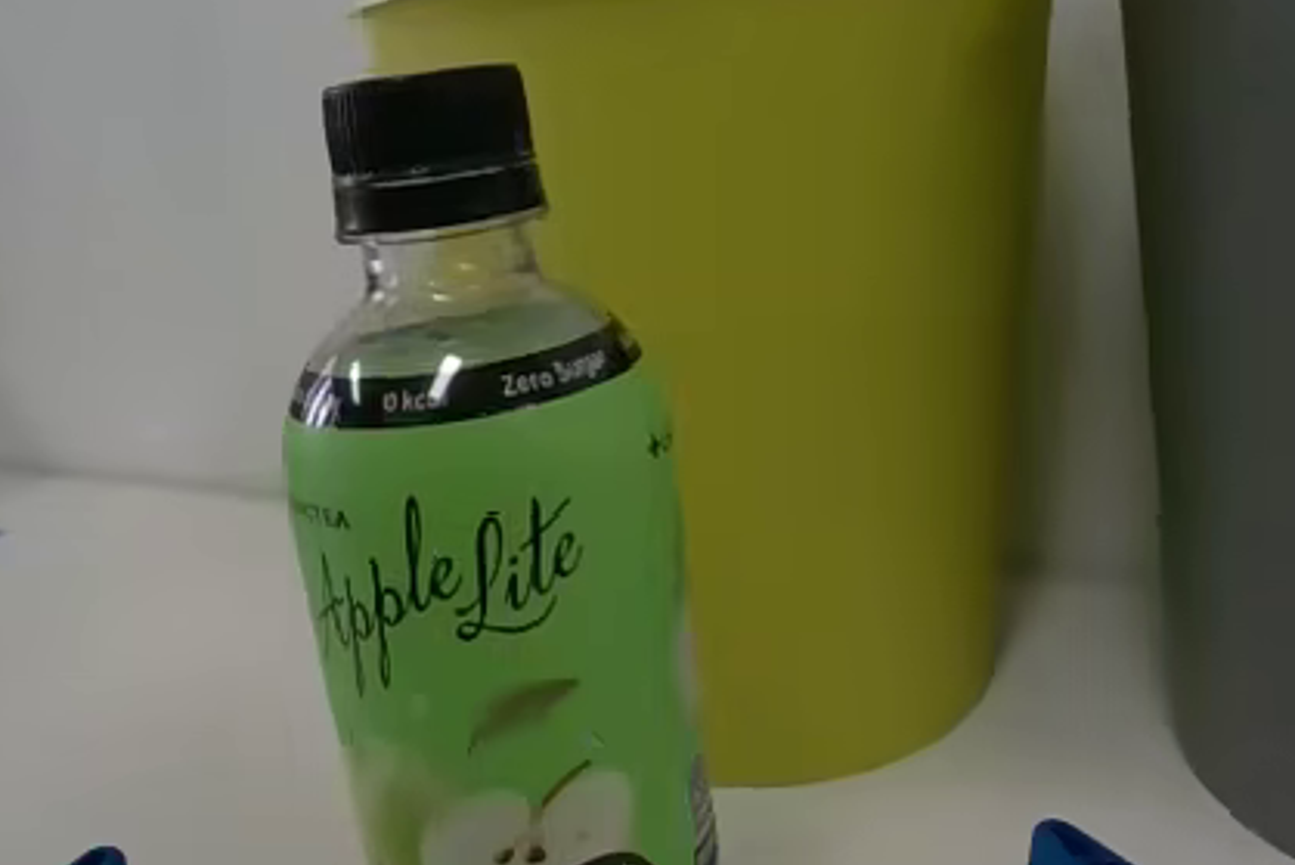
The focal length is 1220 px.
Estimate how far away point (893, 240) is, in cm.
30.1
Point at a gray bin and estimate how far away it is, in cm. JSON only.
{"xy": [1222, 1], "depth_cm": 24.2}
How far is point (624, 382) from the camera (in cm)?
17.6
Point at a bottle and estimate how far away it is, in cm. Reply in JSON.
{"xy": [484, 510], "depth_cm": 16.7}
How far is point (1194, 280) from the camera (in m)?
0.275
